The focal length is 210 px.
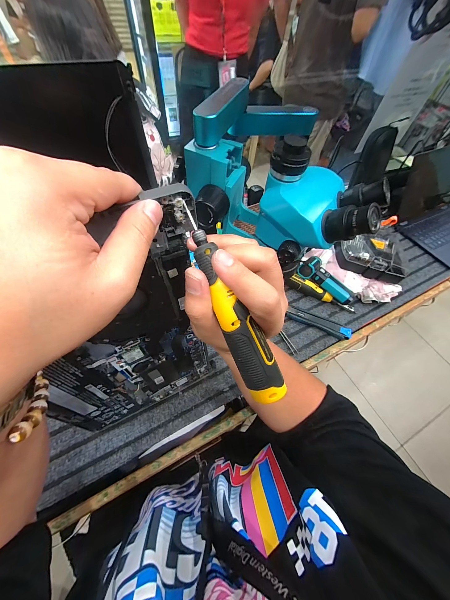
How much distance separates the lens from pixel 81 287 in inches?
3.77

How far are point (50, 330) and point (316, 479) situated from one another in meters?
0.305

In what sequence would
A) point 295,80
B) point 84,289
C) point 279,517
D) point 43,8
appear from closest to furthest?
point 84,289, point 279,517, point 43,8, point 295,80

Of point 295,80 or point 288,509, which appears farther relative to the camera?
point 295,80

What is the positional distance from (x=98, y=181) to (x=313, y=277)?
501 millimetres

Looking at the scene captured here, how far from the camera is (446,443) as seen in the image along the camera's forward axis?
1.117 m

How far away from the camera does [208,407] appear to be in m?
0.399

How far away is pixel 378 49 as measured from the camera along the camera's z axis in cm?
99.6

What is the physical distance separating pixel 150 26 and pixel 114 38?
83.8 cm

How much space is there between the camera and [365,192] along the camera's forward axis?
283 mm

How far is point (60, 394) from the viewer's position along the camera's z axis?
0.788 feet

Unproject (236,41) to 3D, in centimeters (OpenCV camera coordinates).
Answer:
(4.9, -110.4, 90.9)

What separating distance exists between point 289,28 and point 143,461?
1.943 meters

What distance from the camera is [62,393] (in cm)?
24.1

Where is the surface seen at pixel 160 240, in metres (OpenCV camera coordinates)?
(-0.054, -0.050, 0.179)

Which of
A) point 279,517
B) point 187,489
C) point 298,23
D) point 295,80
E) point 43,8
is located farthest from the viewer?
point 295,80

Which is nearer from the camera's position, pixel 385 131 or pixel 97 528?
pixel 97 528

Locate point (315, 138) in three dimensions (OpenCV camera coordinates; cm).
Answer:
(54.7, -97.9, 129.0)

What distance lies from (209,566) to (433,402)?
1.645 metres

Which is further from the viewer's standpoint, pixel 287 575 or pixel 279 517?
pixel 279 517

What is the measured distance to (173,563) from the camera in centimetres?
22.4

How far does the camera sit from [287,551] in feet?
0.655

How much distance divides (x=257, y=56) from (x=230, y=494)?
2.304m
